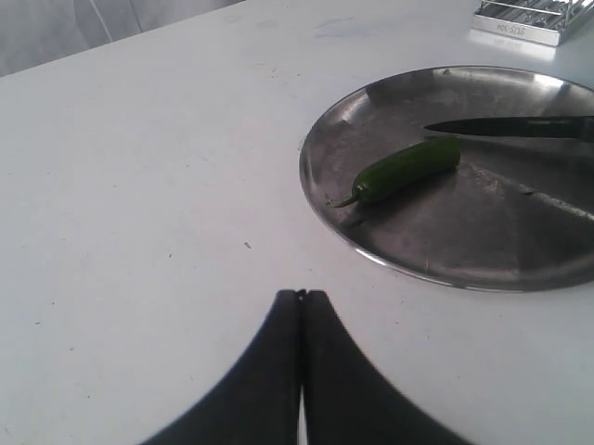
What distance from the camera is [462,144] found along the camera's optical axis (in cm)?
37.3

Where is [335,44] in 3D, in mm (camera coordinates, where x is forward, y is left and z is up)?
(567, -49, 195)

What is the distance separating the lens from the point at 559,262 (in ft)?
0.915

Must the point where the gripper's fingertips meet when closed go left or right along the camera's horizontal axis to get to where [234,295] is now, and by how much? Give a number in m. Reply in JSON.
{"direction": "left", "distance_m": 0.042}

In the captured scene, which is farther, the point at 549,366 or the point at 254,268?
the point at 254,268

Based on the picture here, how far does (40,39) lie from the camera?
0.680 m

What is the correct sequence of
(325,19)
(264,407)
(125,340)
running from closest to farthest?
(264,407) < (125,340) < (325,19)

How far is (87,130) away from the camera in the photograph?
0.494 m

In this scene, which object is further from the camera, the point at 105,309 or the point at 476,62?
the point at 476,62

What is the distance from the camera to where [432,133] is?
388 millimetres

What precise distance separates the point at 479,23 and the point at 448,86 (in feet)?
0.560

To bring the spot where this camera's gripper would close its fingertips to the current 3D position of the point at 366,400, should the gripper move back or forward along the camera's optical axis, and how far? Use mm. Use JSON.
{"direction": "back", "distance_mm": 50}

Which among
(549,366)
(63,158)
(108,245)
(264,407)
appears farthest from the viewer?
(63,158)

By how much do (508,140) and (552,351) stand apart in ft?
0.604

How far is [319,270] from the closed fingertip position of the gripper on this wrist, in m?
0.183

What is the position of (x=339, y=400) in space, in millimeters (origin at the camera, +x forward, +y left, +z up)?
(70, -7, -30)

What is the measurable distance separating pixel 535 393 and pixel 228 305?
0.574 feet

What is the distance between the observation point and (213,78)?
54.6 centimetres

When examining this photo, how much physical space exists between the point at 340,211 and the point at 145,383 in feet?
0.550

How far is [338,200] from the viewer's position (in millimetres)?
341

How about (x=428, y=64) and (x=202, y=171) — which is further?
(x=428, y=64)

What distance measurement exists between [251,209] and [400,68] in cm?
25.2

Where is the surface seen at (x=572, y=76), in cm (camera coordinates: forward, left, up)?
(43.6, -26.1, 11.8)

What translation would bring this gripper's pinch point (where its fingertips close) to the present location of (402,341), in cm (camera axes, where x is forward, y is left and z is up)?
(13.7, -5.8, -4.6)

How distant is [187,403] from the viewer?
0.247 meters

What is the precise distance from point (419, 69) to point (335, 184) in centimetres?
20.8

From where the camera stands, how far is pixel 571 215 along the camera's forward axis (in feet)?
0.998
